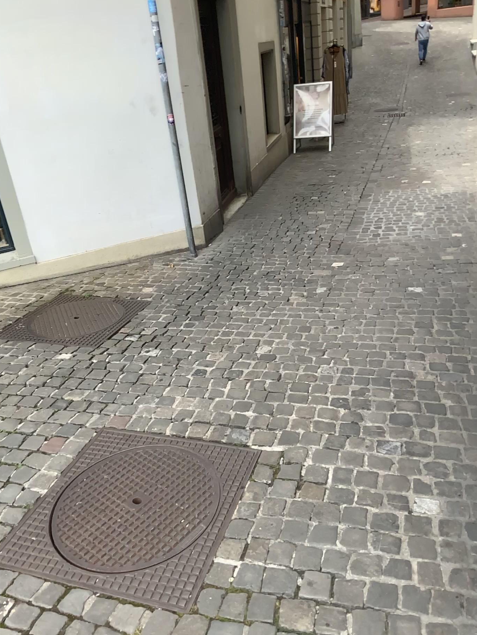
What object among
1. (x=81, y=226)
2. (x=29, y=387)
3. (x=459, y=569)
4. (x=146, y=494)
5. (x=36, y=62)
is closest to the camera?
(x=459, y=569)

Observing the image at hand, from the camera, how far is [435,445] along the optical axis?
2.30m

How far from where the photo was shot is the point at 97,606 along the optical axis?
1769 millimetres

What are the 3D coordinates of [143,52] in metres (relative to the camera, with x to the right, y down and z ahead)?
(-0.77, -2.15, 4.46)

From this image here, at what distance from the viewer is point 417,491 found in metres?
2.06

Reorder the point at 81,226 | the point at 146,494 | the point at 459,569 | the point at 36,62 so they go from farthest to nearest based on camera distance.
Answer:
the point at 81,226 > the point at 36,62 > the point at 146,494 > the point at 459,569

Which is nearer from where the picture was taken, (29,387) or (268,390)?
(268,390)

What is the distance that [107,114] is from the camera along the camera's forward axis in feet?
14.8

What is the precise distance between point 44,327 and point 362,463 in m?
2.48

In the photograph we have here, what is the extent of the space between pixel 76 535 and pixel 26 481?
1.46 ft

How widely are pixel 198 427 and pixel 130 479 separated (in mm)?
415

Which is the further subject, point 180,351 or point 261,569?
point 180,351

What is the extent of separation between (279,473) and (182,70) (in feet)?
12.4

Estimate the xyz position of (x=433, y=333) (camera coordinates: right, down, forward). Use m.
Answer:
(1.14, 0.09, 3.24)

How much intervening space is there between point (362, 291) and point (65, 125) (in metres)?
2.67

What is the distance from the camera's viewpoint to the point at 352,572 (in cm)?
176

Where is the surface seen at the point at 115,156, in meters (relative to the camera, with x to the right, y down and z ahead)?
(-1.04, -1.36, 4.66)

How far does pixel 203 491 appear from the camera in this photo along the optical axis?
2.19 metres

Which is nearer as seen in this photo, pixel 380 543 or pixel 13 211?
pixel 380 543

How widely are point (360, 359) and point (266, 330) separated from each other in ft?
2.22

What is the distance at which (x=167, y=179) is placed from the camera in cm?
493

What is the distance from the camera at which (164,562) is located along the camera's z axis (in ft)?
6.24

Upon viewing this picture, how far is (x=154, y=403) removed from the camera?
281 centimetres
